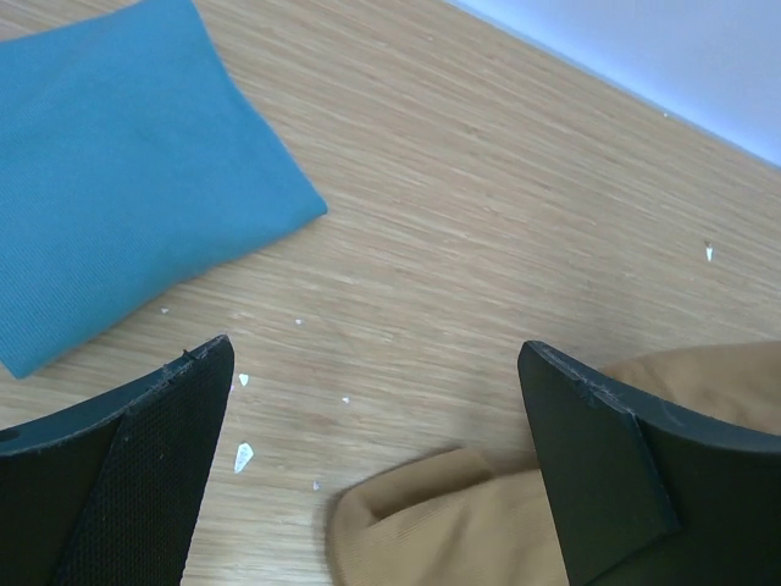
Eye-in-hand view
Is the separation between the tan cloth near (437,519) and the tool tip below 12 in? Yes or no?

Yes

